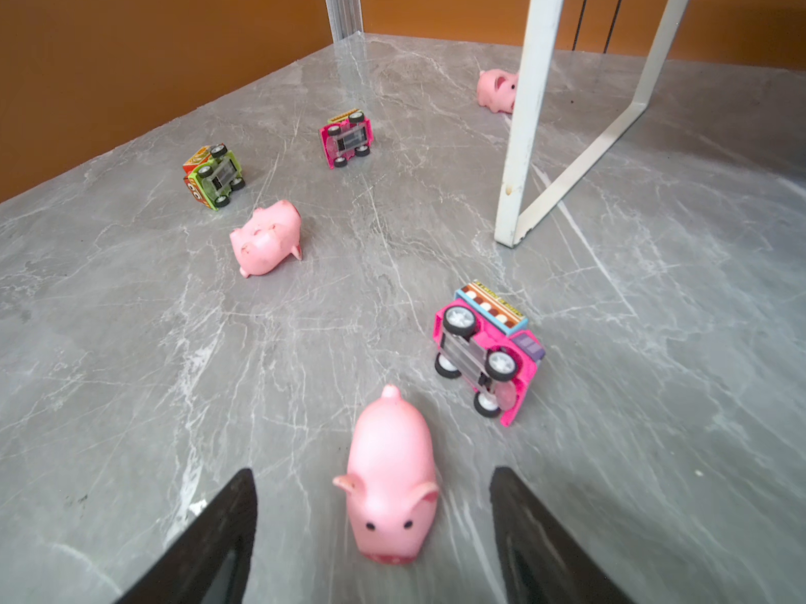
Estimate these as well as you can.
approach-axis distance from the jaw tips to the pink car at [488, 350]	4.5 cm.
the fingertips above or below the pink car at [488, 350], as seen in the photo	Below.
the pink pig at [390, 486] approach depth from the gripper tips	0.9 cm.
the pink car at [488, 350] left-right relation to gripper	Right.
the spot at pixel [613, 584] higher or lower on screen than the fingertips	Lower.
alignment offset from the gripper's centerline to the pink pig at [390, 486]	0.7 cm to the right, then 1.4 cm down.
